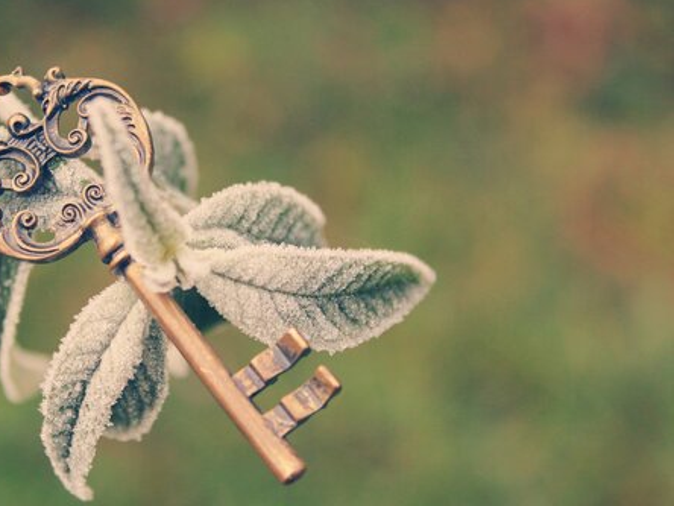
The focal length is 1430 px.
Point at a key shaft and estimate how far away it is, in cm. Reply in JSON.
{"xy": [199, 357], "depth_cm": 21.1}
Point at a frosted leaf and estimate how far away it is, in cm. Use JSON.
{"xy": [314, 290], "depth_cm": 22.9}
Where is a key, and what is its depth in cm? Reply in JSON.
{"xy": [114, 254], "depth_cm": 22.2}
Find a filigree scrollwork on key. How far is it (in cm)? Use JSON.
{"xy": [31, 160], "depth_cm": 23.5}
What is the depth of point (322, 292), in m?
0.230
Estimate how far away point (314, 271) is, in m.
0.227
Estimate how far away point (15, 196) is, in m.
0.235
